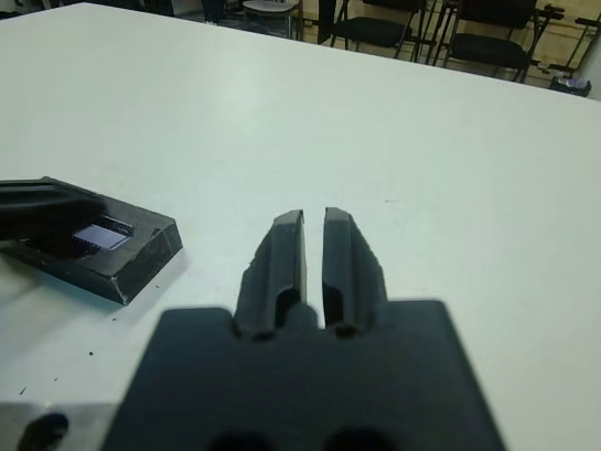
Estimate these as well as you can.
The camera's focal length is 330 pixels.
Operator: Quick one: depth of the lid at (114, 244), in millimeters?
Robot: 201
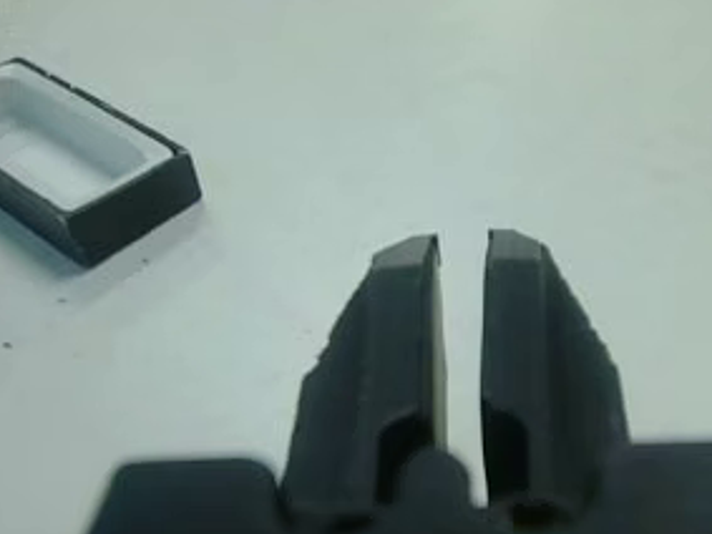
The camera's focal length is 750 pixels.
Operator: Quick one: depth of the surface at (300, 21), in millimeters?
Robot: 386
